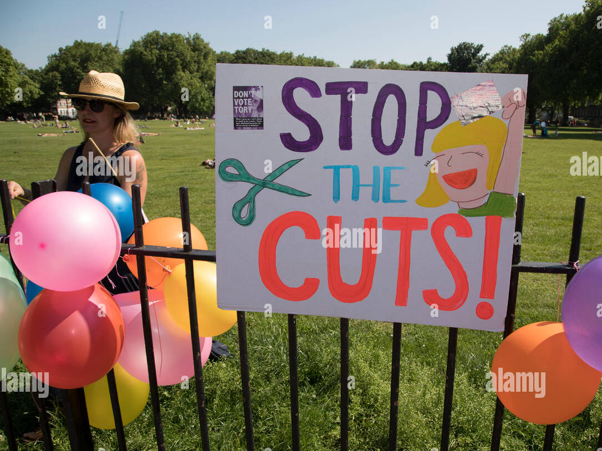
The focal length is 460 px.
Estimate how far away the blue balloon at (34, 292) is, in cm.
210.2
